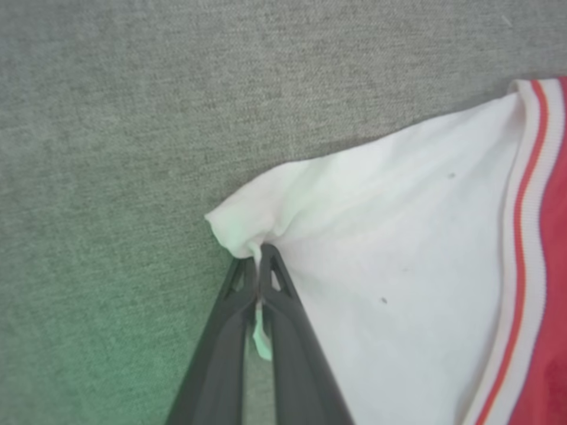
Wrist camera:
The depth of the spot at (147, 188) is 8.6 centimetres.
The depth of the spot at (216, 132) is 8.8 centimetres.
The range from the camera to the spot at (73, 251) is 8.4 centimetres.
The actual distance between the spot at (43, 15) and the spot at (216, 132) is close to 6.1 centimetres.
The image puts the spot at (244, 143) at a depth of 9.0 centimetres.
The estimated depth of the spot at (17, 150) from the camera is 7.8 centimetres.
